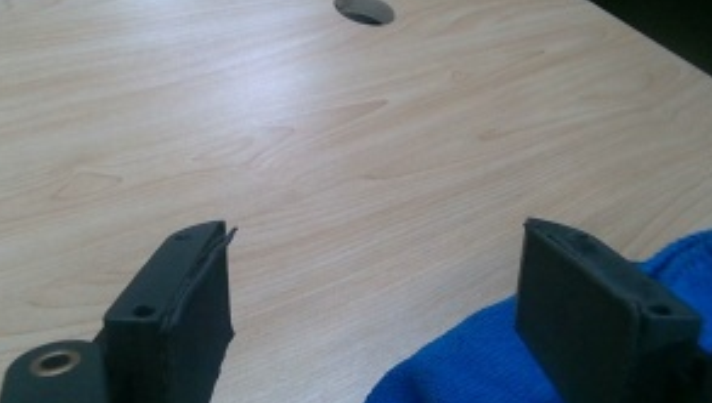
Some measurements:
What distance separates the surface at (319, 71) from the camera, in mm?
352mm.

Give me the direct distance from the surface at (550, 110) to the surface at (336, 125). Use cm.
16.4cm.

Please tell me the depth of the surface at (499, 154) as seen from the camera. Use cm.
33.4cm.

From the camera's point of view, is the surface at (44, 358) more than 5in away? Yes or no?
No.

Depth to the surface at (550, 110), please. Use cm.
38.4cm.

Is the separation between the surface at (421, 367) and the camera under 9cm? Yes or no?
No.

